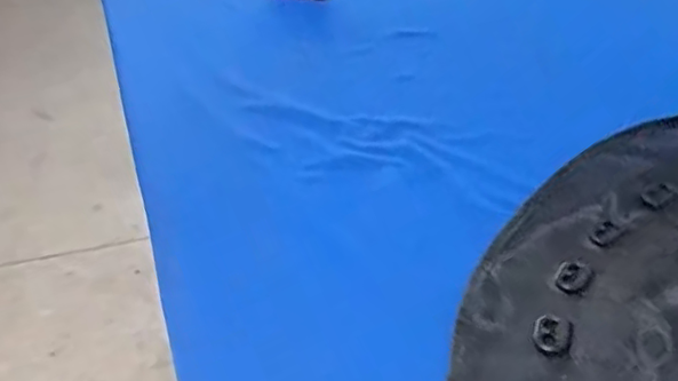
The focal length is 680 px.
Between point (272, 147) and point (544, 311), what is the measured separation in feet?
1.222

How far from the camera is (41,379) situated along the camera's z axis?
54.45 inches

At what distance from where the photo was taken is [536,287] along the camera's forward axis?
1.965 feet

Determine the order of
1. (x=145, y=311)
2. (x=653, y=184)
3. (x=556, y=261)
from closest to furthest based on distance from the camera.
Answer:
(x=556, y=261), (x=653, y=184), (x=145, y=311)

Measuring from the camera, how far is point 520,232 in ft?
2.156

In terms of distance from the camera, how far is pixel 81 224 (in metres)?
1.865

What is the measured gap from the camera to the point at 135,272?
163.3 cm

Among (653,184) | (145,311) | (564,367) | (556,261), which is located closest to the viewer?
(564,367)

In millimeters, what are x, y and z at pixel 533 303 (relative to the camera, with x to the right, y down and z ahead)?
(166, 97, 585)

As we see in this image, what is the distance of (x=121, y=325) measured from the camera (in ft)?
4.982

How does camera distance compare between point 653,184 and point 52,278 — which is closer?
point 653,184

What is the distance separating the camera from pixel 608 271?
0.620m

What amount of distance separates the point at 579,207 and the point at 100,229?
1469 mm

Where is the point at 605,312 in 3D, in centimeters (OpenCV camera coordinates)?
(22.6, 10.4, 58.1)

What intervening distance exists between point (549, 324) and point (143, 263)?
1.270 meters

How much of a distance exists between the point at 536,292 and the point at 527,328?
0.047 metres

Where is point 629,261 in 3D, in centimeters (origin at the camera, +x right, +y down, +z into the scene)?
(27.0, 6.6, 63.7)

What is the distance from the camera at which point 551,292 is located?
0.595m

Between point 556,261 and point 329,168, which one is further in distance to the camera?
point 329,168

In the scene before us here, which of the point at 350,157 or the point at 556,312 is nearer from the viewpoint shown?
the point at 556,312

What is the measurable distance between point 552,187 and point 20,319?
125.1cm

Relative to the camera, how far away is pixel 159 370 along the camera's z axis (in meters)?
1.430
